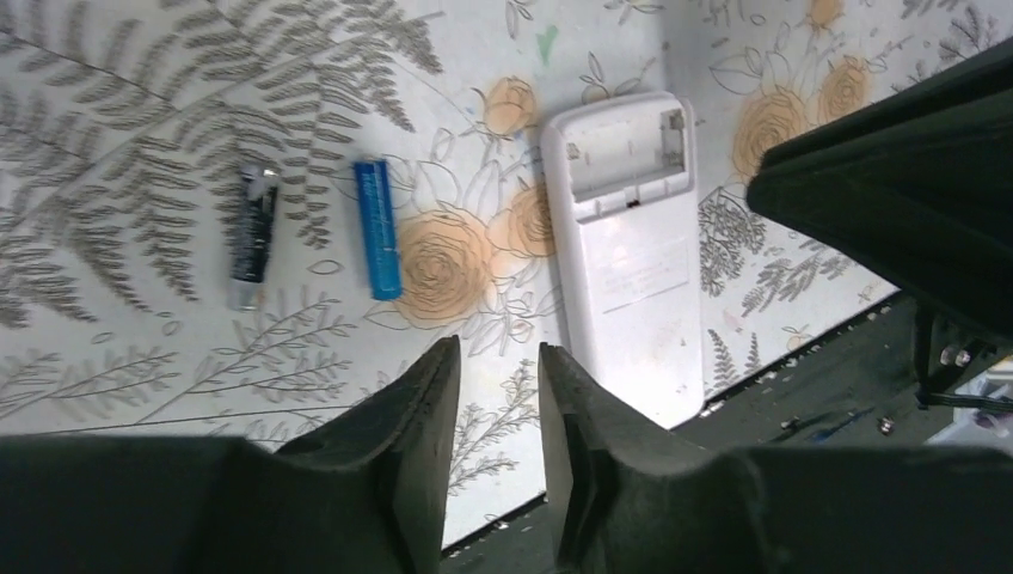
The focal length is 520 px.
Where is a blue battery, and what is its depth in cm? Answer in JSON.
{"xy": [370, 170], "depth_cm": 14.7}
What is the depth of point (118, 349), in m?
0.145
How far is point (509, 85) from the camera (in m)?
0.164
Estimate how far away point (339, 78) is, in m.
0.145
